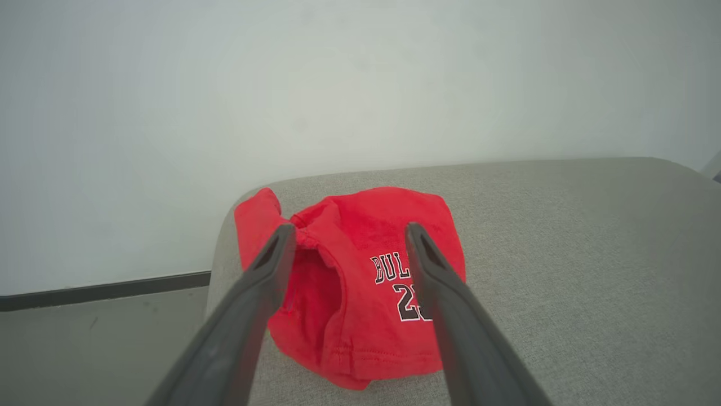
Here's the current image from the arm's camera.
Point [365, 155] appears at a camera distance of 523mm.
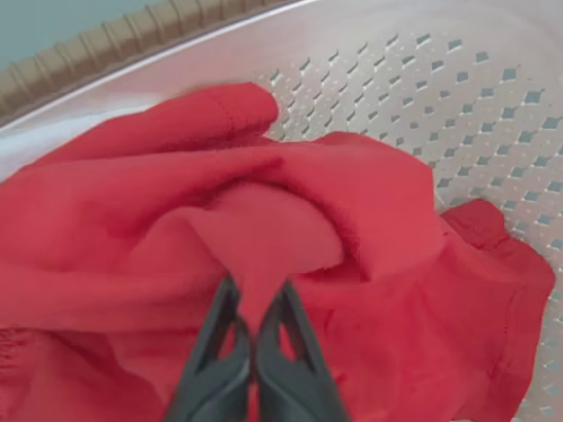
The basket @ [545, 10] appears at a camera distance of 212mm.
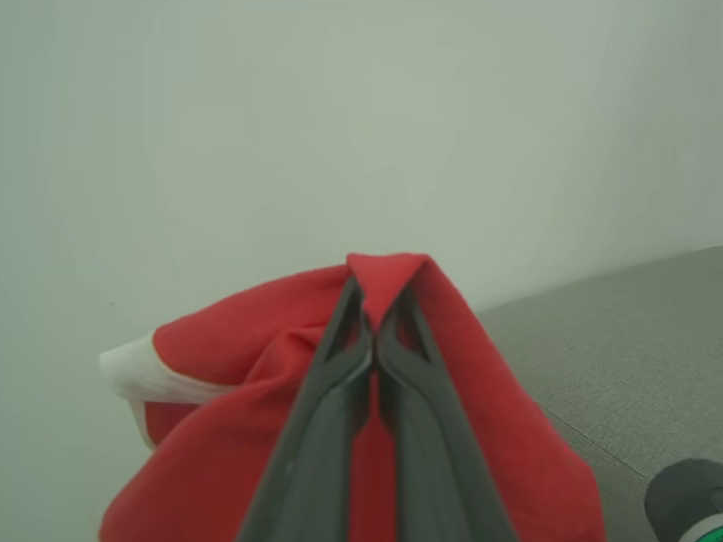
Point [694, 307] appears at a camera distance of 733mm.
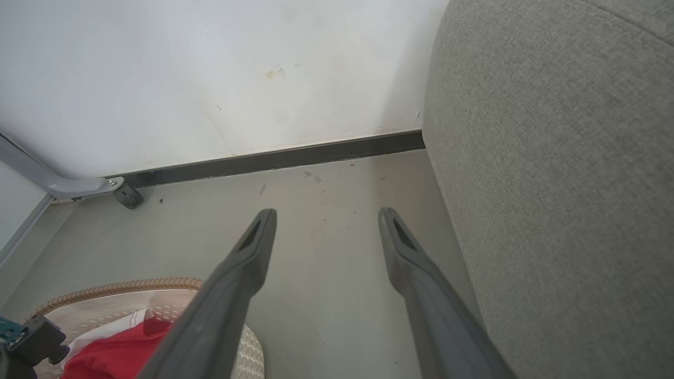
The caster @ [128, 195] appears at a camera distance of 610mm.
